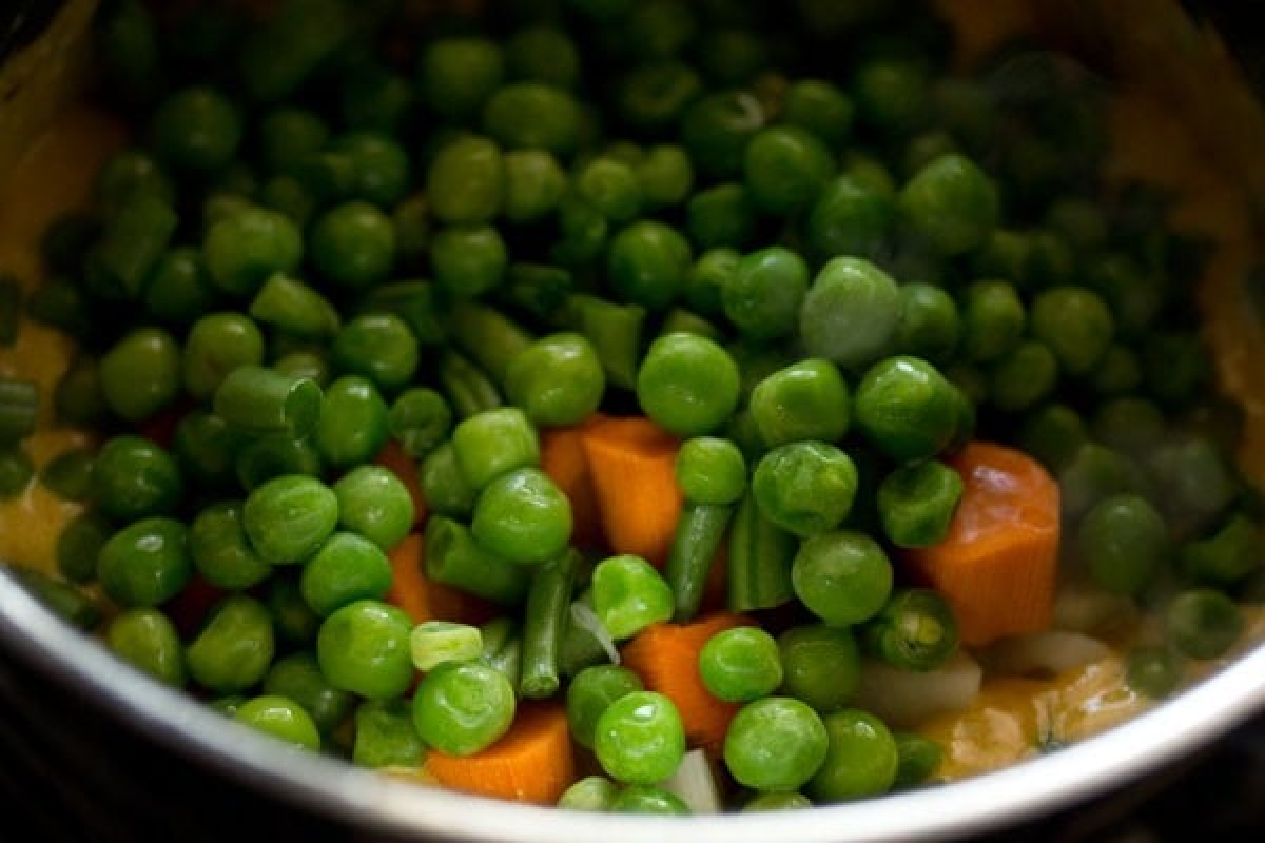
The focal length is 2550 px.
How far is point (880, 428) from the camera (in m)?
0.219
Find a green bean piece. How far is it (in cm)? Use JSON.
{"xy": [547, 624], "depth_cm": 21.6}
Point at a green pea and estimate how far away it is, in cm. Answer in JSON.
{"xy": [850, 312], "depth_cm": 22.4}
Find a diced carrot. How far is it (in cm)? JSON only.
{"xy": [996, 544], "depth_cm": 21.9}
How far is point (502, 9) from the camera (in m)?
0.258
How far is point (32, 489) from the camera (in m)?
0.224
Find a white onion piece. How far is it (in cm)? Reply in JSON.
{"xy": [918, 690], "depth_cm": 21.8}
